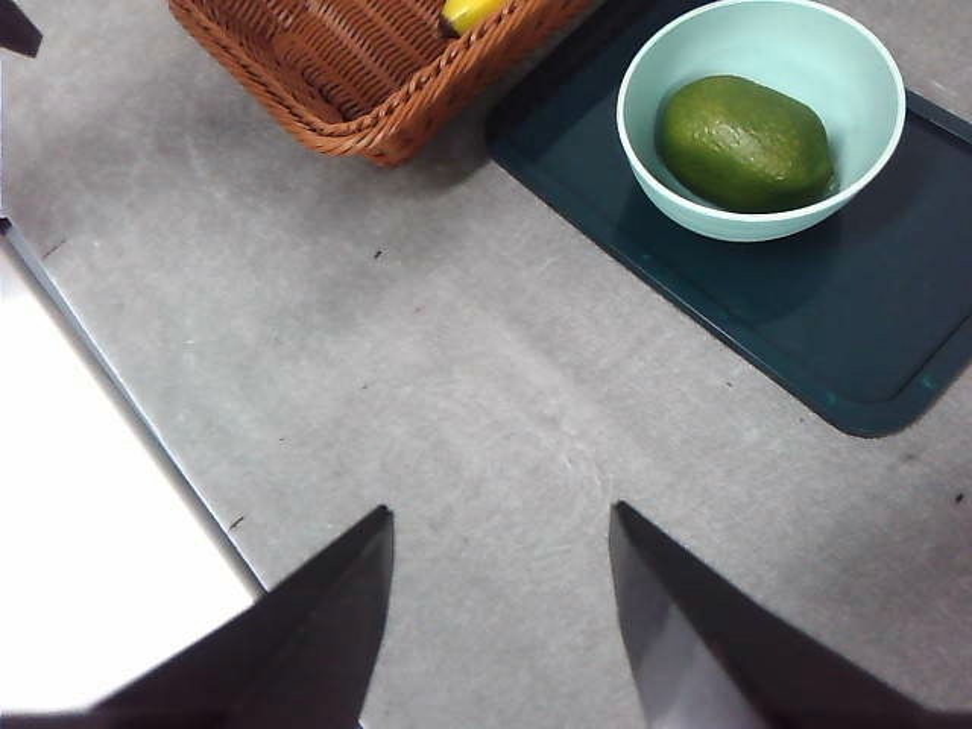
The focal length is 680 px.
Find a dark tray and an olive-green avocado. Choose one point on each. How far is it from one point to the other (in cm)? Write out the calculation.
Dark tray: pixel (852, 342), depth ≈ 31.4 cm
Olive-green avocado: pixel (743, 142), depth ≈ 30.5 cm
Difference in the image plane ≈ 10.3 cm
Depth difference = 31.4 - 30.5 = 0.9 cm
Distance = √(difference in the image plane² + depth difference²) = √(10.3² + 0.9²) = 10.3 cm
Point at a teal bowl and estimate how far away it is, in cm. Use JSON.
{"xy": [864, 90], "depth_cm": 31.0}
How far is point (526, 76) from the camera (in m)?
0.397
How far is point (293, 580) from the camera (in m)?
0.093
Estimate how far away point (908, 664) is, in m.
0.271
